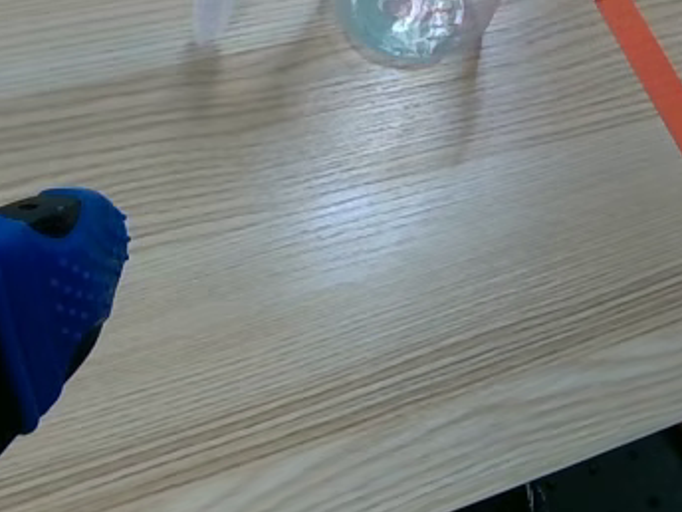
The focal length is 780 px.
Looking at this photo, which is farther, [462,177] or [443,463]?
[462,177]

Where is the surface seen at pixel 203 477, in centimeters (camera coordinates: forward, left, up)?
(27.1, 4.6, -7.4)

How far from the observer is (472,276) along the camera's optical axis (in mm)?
306

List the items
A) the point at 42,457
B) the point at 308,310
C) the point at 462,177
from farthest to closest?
1. the point at 462,177
2. the point at 308,310
3. the point at 42,457

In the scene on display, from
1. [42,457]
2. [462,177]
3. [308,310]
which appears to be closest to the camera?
[42,457]

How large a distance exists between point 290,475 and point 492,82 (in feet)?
0.610

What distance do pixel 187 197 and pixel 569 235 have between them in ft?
0.507

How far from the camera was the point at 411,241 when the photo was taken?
309 millimetres

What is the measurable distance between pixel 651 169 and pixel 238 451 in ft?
0.677

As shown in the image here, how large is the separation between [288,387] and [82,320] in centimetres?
18.4

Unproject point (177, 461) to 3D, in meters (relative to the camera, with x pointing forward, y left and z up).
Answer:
(0.273, 0.055, -0.069)

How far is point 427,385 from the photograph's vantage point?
0.948ft

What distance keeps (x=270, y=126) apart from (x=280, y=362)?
0.324ft

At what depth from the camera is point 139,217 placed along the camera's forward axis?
30.3cm

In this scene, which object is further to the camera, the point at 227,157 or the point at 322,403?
the point at 227,157

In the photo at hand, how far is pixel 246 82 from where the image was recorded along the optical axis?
0.329m

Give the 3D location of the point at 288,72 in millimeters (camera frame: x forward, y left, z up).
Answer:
(333, 23, 79)

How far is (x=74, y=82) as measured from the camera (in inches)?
12.67

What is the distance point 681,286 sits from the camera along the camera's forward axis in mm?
312

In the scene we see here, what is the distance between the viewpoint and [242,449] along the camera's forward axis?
0.905 feet

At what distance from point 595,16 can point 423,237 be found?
0.148 m

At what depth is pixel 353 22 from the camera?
0.321 metres

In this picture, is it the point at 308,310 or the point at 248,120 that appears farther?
the point at 248,120
